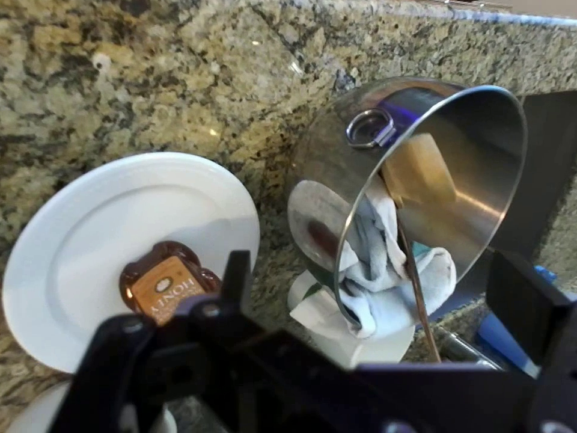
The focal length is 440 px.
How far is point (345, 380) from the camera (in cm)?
8.2
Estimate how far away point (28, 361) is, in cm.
31.9
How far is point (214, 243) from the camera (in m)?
0.37
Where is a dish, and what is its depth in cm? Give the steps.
Pixel: (163, 196)
Opposite edges: (5, 316), (237, 178)
Apparent span = √((237 − 5)² + (316 − 178)²) = 270 px
Actual span ≈ 18.1 cm
Distance from the camera = focal length × actual span / apparent span = 440 × 18.1 / 270 = 29.5 cm
